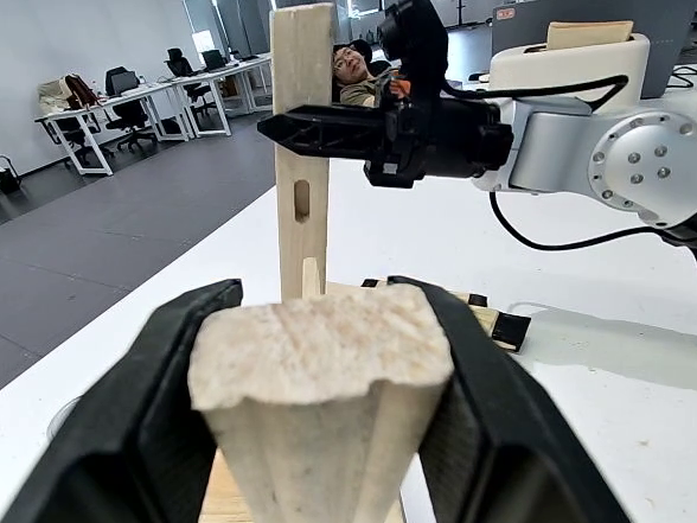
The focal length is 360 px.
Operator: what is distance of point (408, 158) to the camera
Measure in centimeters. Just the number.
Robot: 23.0
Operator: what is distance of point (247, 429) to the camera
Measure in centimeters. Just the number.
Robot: 6.0
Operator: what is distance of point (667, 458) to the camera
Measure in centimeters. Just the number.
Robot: 23.1
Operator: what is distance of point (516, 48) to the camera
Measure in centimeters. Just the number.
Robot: 81.8
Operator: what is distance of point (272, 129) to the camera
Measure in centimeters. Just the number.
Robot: 21.8
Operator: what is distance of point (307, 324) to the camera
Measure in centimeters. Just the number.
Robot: 6.9
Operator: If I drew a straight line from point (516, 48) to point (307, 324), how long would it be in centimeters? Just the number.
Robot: 96.1
